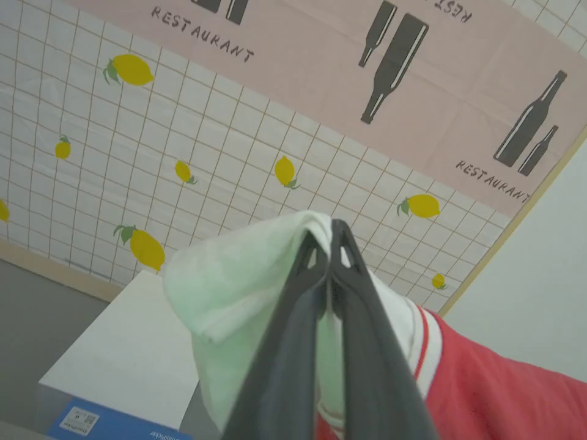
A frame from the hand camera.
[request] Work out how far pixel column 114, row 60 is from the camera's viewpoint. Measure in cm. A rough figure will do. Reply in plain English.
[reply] Depth: 53 centimetres.
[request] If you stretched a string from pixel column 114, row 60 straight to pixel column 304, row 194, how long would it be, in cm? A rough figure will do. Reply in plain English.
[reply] The distance is about 41 centimetres.
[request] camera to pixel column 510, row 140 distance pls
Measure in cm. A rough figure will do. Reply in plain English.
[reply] Around 53 centimetres.
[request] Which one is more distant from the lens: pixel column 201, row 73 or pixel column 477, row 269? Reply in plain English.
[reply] My answer is pixel column 477, row 269.
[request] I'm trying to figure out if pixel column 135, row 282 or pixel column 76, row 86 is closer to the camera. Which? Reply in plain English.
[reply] It looks like pixel column 76, row 86 is nearer.
